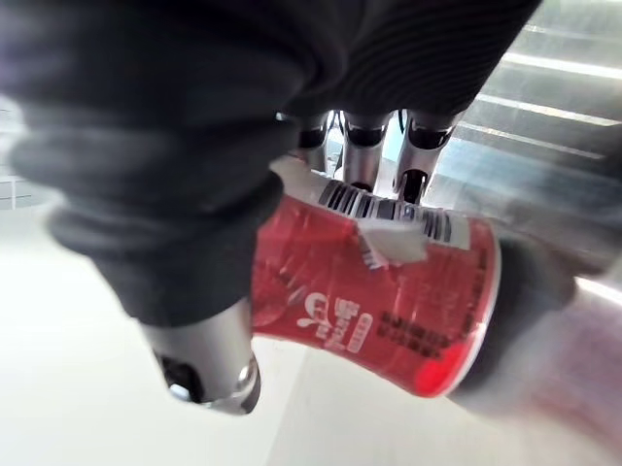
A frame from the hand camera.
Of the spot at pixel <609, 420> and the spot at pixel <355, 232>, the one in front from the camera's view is the spot at pixel <355, 232>.
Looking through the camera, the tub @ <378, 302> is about 111 mm away.
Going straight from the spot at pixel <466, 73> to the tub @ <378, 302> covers 77 mm.
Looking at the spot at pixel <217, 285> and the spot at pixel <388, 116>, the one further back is the spot at pixel <388, 116>.
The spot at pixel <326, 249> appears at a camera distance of 111 mm.
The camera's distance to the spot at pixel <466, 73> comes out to 77 mm.
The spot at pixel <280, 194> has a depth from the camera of 68 mm.
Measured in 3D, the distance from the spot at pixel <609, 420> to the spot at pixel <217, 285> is 222 mm.
